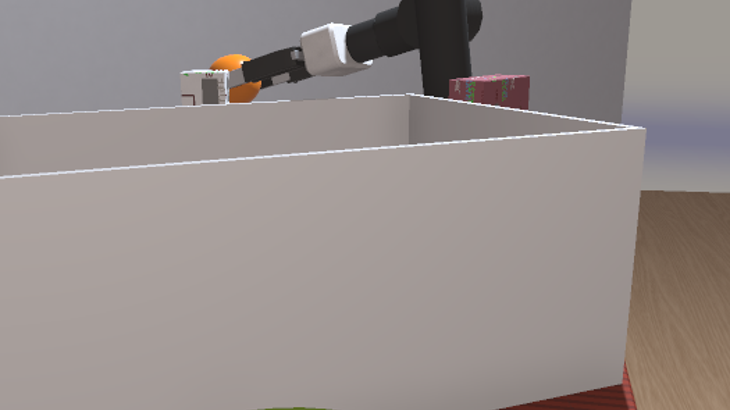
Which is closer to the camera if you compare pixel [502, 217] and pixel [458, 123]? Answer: Of pixel [502, 217] and pixel [458, 123], the shallower in depth is pixel [502, 217].
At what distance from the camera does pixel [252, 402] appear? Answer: The picture puts pixel [252, 402] at a depth of 44.9 centimeters.
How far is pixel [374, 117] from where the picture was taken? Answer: Pixel [374, 117] sits 77.5 centimeters from the camera.
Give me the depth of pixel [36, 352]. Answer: Pixel [36, 352] is at a depth of 39.3 centimeters.
